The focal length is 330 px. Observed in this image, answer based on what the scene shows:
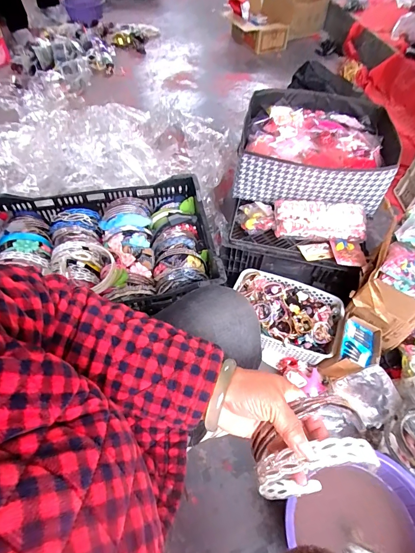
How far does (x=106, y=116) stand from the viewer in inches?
44.23

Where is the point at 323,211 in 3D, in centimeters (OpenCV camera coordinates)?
(30.3, -17.0, 85.9)

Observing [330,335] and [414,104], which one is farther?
[414,104]

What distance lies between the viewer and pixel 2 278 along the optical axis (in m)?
0.274

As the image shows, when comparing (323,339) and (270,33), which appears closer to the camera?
(323,339)

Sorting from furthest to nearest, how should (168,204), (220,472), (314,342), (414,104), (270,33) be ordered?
(270,33) > (414,104) > (168,204) > (314,342) > (220,472)

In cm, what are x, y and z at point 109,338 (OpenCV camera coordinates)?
(-9.8, 6.2, 32.4)

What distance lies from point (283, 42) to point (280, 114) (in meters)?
1.555

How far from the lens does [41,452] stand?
0.592ft

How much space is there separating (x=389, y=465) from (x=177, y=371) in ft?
2.036

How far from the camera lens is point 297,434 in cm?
31.2

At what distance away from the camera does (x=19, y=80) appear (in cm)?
203.4

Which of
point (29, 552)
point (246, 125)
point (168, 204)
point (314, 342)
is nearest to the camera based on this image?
point (29, 552)

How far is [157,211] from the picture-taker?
100.4 cm

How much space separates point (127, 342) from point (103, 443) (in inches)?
4.64

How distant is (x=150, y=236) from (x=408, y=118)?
4.879 ft

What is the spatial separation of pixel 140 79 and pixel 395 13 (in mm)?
1615

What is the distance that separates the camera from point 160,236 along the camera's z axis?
904 millimetres

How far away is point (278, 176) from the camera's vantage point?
2.815 ft

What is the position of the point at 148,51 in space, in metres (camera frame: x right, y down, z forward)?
(-0.386, -1.471, 2.135)

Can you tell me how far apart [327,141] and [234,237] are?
1.170ft

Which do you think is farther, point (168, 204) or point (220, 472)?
point (168, 204)

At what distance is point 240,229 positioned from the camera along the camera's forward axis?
0.928 metres
